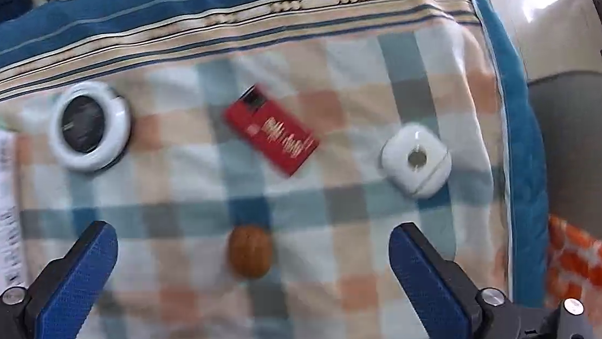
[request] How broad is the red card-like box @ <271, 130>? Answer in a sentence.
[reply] That'd be about 3.6 cm.
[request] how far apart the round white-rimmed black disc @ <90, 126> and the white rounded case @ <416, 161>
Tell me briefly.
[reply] Estimated: 24.9 cm.
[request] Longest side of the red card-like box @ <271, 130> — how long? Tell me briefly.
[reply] Estimated 6.6 cm.
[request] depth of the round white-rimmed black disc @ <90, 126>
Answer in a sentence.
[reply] Its depth is about 23.9 cm.
